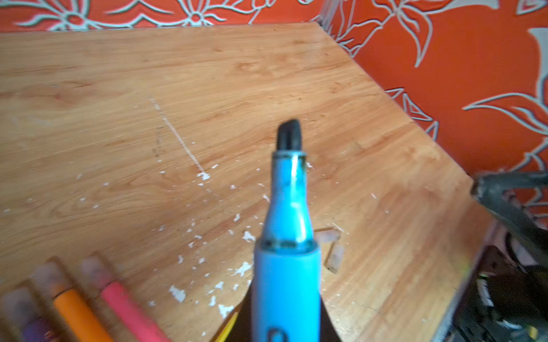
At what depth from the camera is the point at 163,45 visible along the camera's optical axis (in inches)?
15.96

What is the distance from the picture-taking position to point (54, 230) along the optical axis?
0.214 m

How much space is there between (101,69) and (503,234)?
829 millimetres

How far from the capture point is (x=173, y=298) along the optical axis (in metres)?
0.212

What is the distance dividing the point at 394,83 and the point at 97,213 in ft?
2.483

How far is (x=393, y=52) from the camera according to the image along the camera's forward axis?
0.582 m

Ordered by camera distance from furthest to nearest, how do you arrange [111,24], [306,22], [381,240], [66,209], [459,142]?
[306,22] → [459,142] → [111,24] → [381,240] → [66,209]

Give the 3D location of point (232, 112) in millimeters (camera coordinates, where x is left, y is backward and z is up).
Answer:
(88, -366, 93)

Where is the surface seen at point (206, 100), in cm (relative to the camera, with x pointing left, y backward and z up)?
(13.6, -36.3, 11.3)

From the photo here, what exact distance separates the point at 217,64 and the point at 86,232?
0.354m

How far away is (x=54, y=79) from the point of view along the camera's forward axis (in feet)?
0.987

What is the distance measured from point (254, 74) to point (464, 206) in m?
0.530

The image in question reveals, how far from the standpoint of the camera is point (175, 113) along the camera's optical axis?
1.085 ft

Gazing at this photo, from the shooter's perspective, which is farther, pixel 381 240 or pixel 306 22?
pixel 306 22

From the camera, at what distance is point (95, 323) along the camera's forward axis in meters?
0.184

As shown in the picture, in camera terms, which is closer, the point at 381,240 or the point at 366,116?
the point at 381,240

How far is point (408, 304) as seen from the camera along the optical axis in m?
0.277
